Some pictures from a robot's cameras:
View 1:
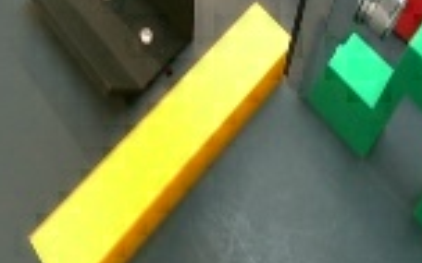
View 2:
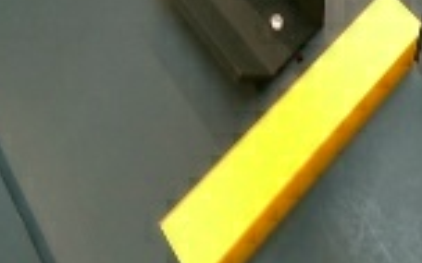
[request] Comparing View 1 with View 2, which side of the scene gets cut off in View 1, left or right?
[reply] left
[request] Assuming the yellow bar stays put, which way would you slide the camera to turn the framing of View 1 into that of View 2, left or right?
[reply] left
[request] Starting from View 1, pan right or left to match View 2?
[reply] left
